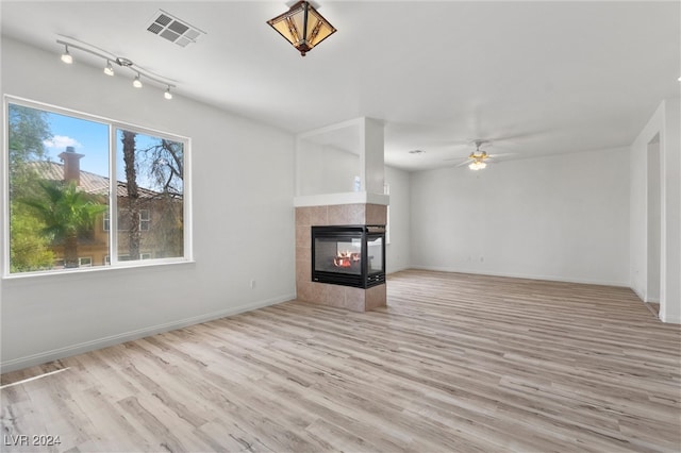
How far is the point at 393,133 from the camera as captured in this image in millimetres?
5578

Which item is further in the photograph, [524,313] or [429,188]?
[429,188]

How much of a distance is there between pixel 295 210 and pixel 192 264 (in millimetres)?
2067

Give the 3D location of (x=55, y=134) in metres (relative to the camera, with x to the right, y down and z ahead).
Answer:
(-2.88, -0.93, 3.16)

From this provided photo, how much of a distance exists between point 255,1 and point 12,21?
6.83 feet

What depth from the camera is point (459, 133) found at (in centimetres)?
556

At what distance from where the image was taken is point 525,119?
4.85 metres

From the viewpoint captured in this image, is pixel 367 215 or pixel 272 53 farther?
pixel 367 215

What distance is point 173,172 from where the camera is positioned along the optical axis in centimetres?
409

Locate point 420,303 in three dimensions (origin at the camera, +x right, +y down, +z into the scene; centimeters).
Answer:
(133, 128, 517)

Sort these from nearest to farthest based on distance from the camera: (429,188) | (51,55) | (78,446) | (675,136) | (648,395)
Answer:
(78,446) < (648,395) < (51,55) < (675,136) < (429,188)

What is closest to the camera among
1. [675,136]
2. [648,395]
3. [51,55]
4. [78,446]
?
[78,446]

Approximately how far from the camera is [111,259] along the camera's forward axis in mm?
3490

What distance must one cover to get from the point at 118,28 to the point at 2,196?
1.81 m

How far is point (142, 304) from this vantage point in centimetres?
363

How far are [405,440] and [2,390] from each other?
310cm

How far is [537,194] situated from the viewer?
7.48 metres

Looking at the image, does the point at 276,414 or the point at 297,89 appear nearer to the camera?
the point at 276,414

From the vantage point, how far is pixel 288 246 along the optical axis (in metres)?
5.52

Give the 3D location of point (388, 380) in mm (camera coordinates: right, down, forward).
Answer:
(402, 1277, 2598)

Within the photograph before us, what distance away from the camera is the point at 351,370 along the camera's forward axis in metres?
2.78

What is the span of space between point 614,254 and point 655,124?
3.20 m

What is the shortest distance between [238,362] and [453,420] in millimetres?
1940
